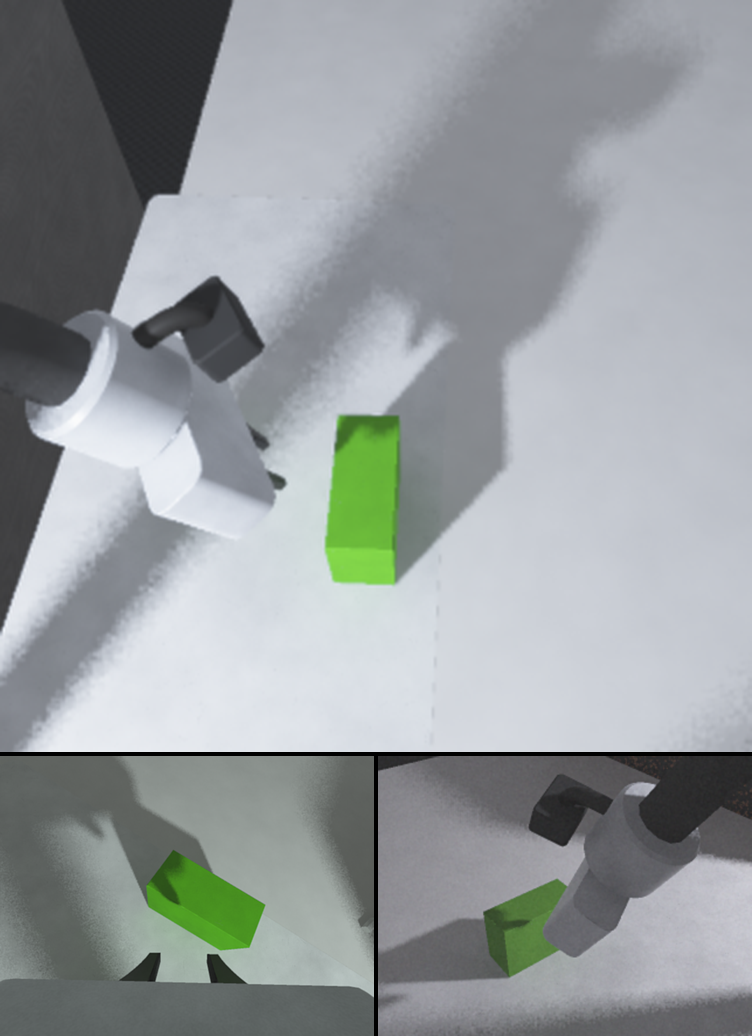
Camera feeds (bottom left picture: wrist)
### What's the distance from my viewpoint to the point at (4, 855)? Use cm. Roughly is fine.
20 cm

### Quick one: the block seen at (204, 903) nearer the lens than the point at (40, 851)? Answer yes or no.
yes

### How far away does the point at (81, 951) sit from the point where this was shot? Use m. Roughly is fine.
0.18 m

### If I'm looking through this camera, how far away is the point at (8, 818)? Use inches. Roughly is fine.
9 in

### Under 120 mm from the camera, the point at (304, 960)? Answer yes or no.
no

